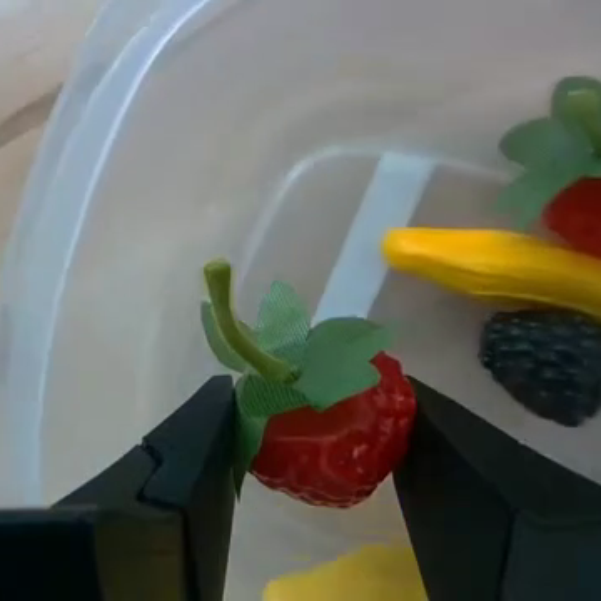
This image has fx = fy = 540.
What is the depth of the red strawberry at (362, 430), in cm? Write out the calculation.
Physical span ~ 2.9 cm
Opposite edges: (269, 486), (414, 400)
Span in pixels = sqrt((414 - 269)**2 + (486 - 400)**2) = 169 px
Distance from the camera = focal length * physical span / span in pixels = 540 * 2.9 / 169 = 9.3 cm
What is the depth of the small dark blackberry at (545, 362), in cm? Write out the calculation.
Physical span ~ 2.4 cm
Opposite edges: (529, 408), (565, 310)
Span in pixels = sqrt((565 - 529)**2 + (408 - 310)**2) = 104 px
Distance from the camera = focal length * physical span / span in pixels = 540 * 2.4 / 104 = 12.5 cm
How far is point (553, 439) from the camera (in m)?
0.142
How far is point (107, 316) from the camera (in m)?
0.171
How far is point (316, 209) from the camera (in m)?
0.152
